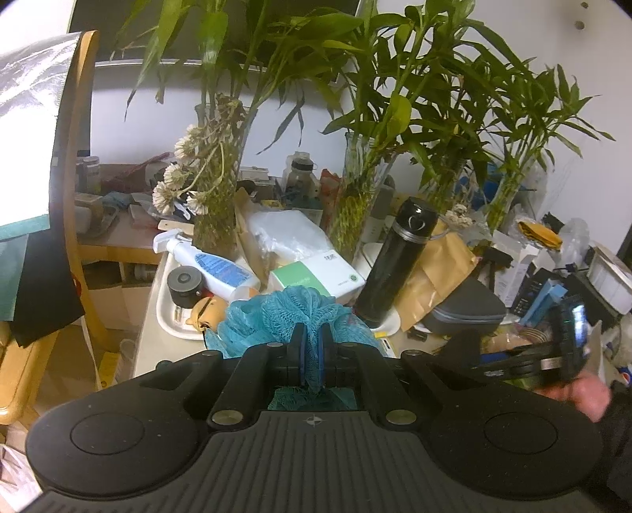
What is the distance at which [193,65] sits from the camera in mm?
729

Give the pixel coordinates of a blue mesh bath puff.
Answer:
(292, 316)

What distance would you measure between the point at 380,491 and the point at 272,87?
0.466m

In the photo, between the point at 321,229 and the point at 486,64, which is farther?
the point at 321,229

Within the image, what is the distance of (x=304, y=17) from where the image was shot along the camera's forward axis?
0.319 meters

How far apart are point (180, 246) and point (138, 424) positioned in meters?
0.504

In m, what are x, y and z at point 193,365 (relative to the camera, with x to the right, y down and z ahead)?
(-0.038, 0.033, 0.084)

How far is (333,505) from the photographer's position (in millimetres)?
36

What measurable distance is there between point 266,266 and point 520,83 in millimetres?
761

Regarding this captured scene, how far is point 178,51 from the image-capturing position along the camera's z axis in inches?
25.68

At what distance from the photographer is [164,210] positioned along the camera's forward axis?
238 millimetres

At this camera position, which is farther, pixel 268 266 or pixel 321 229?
pixel 321 229

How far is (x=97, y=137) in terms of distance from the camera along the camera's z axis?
0.765 metres

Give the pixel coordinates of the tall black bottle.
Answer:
(399, 264)

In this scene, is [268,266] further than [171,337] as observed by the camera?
Yes

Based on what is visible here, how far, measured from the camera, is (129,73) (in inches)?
26.53

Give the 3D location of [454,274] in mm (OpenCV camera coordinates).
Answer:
(251, 22, 484)

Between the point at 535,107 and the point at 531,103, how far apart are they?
0.050ft

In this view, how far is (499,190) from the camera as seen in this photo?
2.239 ft
